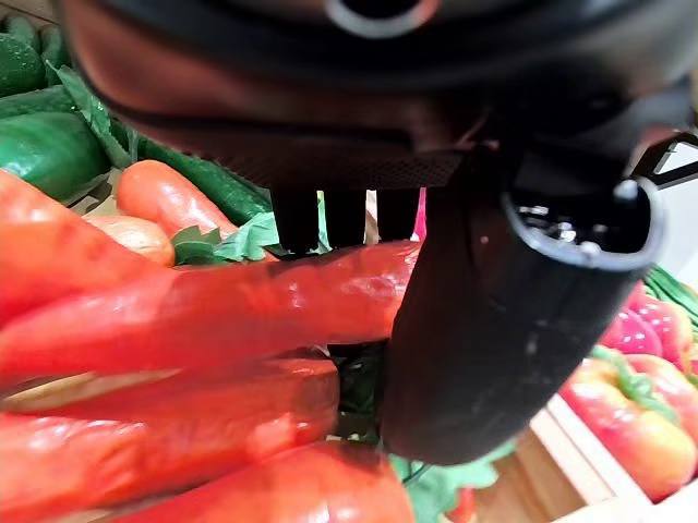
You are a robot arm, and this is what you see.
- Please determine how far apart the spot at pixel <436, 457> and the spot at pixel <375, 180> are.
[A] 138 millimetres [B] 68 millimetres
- B
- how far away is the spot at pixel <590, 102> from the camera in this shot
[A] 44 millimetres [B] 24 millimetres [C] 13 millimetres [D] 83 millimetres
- A
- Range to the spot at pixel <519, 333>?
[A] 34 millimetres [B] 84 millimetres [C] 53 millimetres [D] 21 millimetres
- C
